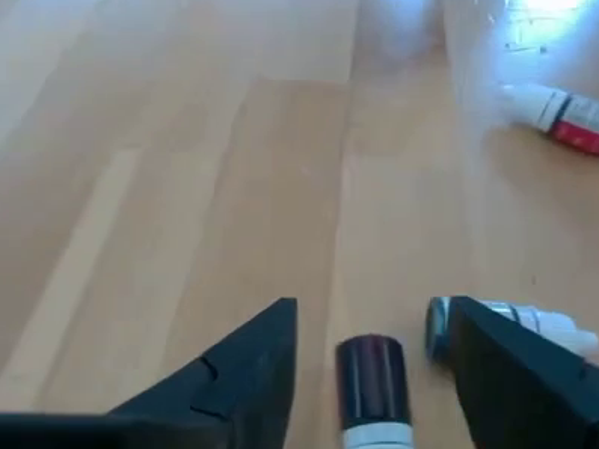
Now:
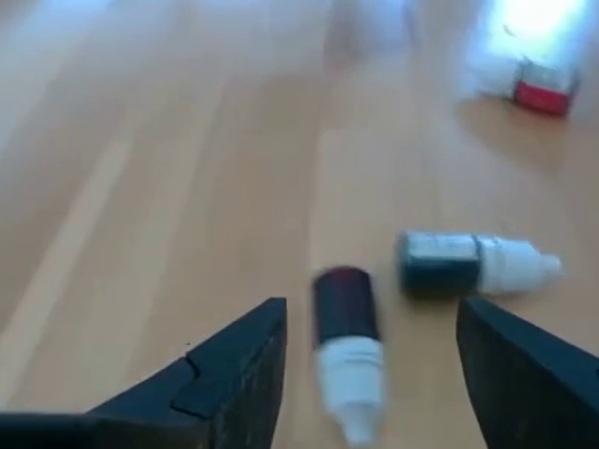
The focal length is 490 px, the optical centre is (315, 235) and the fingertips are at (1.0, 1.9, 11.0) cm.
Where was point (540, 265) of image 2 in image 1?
[579, 342]
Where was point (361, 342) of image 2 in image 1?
[392, 428]
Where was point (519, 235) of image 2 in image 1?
[552, 297]
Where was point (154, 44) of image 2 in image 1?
[166, 37]
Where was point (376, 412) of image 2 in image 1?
out of view
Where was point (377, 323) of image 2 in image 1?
[408, 403]
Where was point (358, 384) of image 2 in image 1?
out of view
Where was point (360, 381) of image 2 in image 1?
out of view
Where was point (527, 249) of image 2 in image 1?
[565, 323]
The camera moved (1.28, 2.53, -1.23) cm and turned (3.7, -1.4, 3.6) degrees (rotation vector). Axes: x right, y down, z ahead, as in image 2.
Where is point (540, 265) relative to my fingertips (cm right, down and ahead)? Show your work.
In image 1: (579, 342)
Lens distortion: small
With the camera's turn undone = (579, 342) rotated by (-3.7, 1.4, -3.6) degrees = (606, 360)
Disparity in y = 360 - 265 = 95 px
Pixels from centre = 360 - 235 = 125 px
Depth = (focal length * move down - pixels from centre * move ahead) / disparity = (490 * 2.53 - 125 * (-1.23)) / 95 = (1239.7 - (-153.75)) / 95 = 1393.45 / 95 = 14.7 cm
Right of the camera = (x - centre x) * depth / focal length = (540 - 315) * 14.7 / 490 = 6.8 cm
Down from the camera = (y - centre y) * depth / focal length = (265 - 235) * 14.7 / 490 = 0.9 cm
Offset = (right, down, depth) - fingertips = (6.8, 0.9, 14.7) - (1.0, 1.9, 11.0) = (5.8, -1.0, 3.7) cm
Between the fingers? no
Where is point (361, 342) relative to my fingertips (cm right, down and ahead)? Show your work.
In image 1: (392, 428)
Lens distortion: small
With the camera's turn undone = (392, 428) rotated by (-3.7, 1.4, -3.6) degrees = (420, 461)
Disparity in y = 461 - 342 = 119 px
Pixels from centre = 461 - 235 = 226 px
Depth = (focal length * move down - pixels from centre * move ahead) / disparity = (490 * 2.53 - 226 * (-1.23)) / 119 = (1239.7 - (-277.98)) / 119 = 1517.68 / 119 = 12.8 cm
Right of the camera = (x - centre x) * depth / focal length = (361 - 315) * 12.8 / 490 = 1.2 cm
Down from the camera = (y - centre y) * depth / focal length = (342 - 235) * 12.8 / 490 = 2.8 cm
Offset = (right, down, depth) - fingertips = (1.2, 2.8, 12.8) - (1.0, 1.9, 11.0) = (0.2, 0.9, 1.8) cm
Between the fingers? maybe
